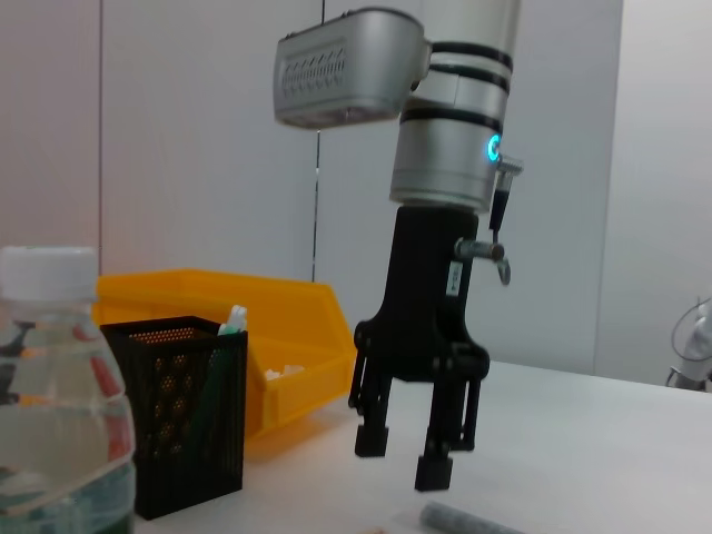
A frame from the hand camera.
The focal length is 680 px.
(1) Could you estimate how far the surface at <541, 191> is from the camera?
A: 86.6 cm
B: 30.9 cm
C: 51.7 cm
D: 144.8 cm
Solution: A
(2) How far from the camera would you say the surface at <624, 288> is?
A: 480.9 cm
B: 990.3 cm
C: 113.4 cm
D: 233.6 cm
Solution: D
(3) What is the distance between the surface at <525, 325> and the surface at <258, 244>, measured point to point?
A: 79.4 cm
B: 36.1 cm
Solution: B
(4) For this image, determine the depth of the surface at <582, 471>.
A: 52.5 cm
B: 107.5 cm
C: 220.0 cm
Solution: A
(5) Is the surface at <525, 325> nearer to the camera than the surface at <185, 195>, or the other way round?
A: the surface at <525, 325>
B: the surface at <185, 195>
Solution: B
